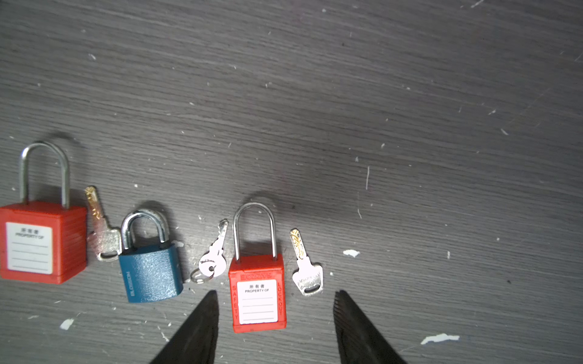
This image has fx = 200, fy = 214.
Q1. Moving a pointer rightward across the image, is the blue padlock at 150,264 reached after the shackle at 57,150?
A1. Yes

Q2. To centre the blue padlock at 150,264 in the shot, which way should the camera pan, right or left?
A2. Left

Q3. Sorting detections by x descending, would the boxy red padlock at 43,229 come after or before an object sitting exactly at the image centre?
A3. After

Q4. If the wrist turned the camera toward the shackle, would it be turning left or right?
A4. Left

